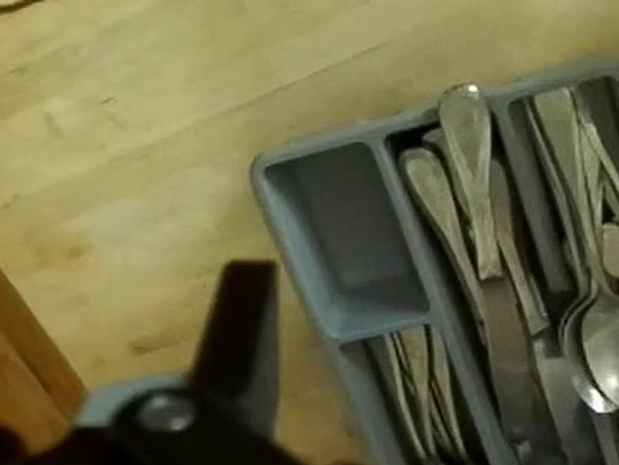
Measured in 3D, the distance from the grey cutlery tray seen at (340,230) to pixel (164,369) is 15.6 cm.
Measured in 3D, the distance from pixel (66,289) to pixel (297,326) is 14.1 cm.
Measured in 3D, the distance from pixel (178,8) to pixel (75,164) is 11.5 cm.
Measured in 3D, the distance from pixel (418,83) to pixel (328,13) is 6.1 cm.
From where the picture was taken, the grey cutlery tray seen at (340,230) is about 64.5 cm away.
